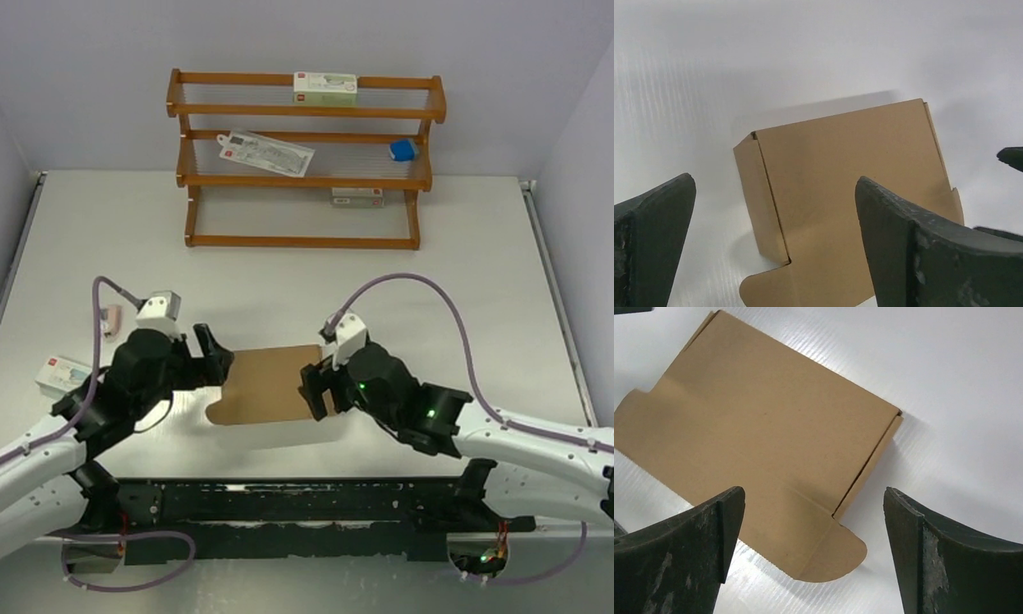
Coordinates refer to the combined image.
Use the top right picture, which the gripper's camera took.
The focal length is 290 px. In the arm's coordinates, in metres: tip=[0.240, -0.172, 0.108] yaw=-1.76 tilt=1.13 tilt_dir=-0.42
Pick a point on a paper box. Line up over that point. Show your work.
Paper box: pixel (851, 158)
Spot straight below the gripper: (724, 188)
Gap right in the picture ≈ 0.085 m
Gap up in the picture ≈ 0.023 m
Picture right, in the arm's axes = (cos(yaw), sin(yaw)) = (cos(-1.76), sin(-1.76)) = (-0.188, -0.982)
Picture up, in the arm's axes = (-sin(yaw), cos(yaw)) = (0.982, -0.188)
Move = gap right * picture right + gap up * picture up = 0.085 * (-0.188, -0.982) + 0.023 * (0.982, -0.188) = (0.007, -0.088) m
Goal = tip + move = (0.240, -0.172) + (0.007, -0.088) = (0.247, -0.260) m
Length of the move = sqrt(0.007^2 + (-0.088)^2) = 0.088 m
Lined up before moving (within 0.02 m)? 0.088 >= 0.02, so no
